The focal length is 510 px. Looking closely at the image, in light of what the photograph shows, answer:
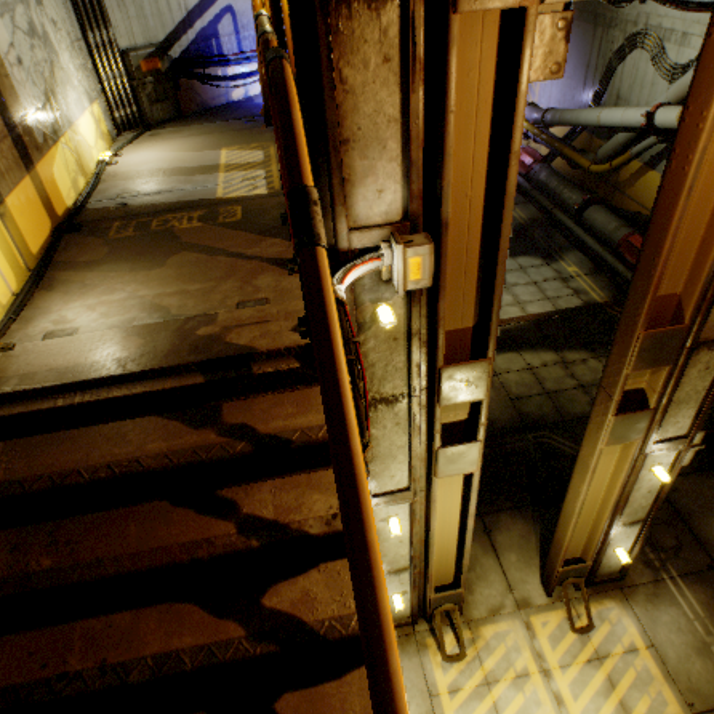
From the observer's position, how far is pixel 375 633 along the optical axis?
1.27 m

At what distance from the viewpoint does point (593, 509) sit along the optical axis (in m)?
6.53

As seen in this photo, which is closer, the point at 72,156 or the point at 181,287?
the point at 181,287

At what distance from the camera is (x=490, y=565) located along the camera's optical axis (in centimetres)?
795

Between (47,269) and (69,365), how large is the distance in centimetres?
116

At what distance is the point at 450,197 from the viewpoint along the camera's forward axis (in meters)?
3.25

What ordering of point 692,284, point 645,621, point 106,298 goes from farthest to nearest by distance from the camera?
point 645,621 → point 692,284 → point 106,298

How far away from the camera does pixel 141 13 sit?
17.7 ft

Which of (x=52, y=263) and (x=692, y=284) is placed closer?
(x=52, y=263)

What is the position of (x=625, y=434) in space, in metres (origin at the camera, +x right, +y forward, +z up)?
(2.69, 5.28, -0.76)

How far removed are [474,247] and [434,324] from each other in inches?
26.1

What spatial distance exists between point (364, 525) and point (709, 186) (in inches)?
154

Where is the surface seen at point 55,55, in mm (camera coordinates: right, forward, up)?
(-2706, 4348, 2710)

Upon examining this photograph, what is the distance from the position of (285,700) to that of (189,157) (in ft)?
15.1

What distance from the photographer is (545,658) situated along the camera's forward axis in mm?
7016

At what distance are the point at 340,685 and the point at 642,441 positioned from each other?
14.6 ft

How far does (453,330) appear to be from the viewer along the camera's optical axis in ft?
13.8

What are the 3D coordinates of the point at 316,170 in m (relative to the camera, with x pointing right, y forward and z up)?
(-0.25, 3.07, 1.16)

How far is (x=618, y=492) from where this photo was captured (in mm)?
6027

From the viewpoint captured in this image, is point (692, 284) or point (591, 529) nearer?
point (692, 284)

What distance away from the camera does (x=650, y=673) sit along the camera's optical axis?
683 centimetres

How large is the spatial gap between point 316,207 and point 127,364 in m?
1.64

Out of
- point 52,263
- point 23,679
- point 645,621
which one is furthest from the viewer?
point 645,621
